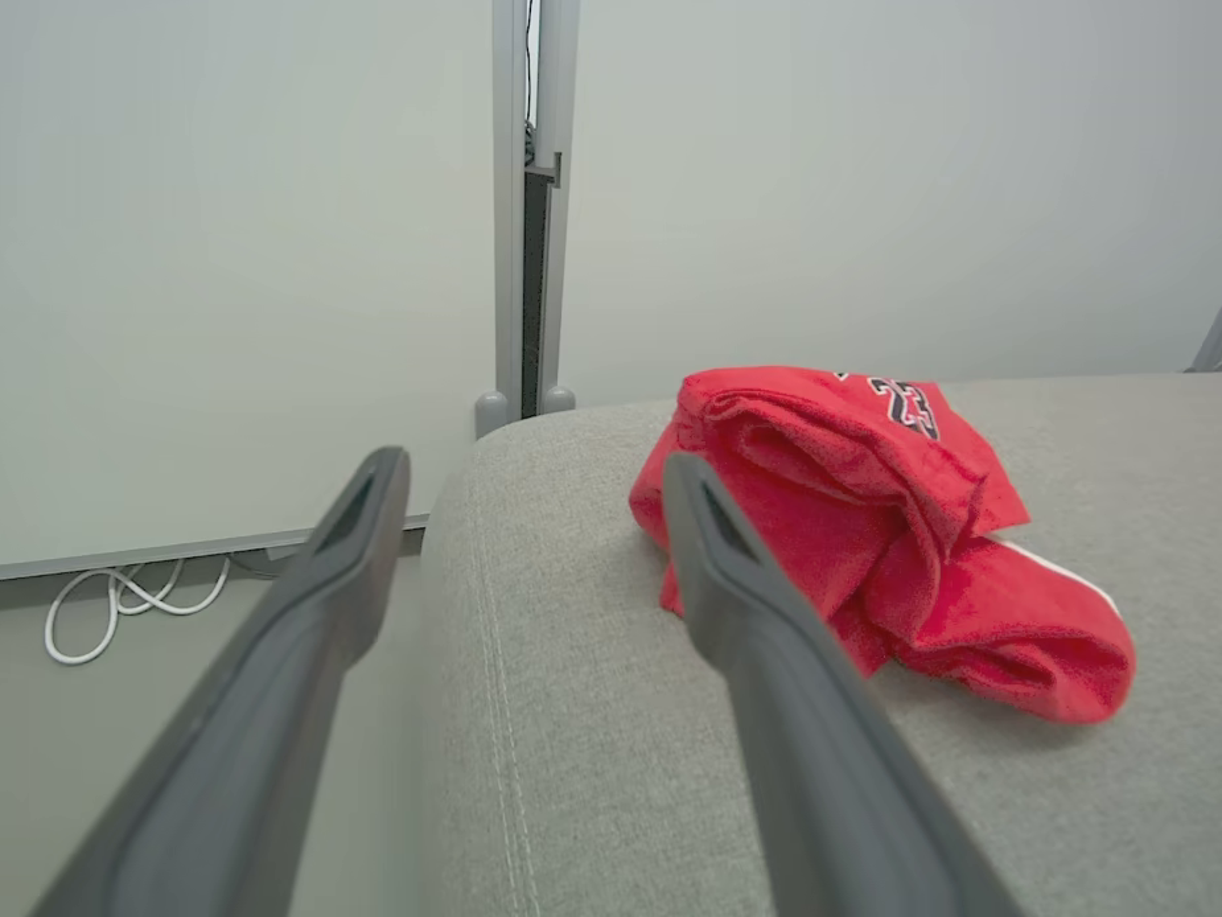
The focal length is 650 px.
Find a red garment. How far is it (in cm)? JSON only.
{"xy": [867, 482], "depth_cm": 21.2}
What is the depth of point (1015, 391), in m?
0.49
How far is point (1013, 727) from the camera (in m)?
0.23
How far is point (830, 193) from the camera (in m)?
0.71
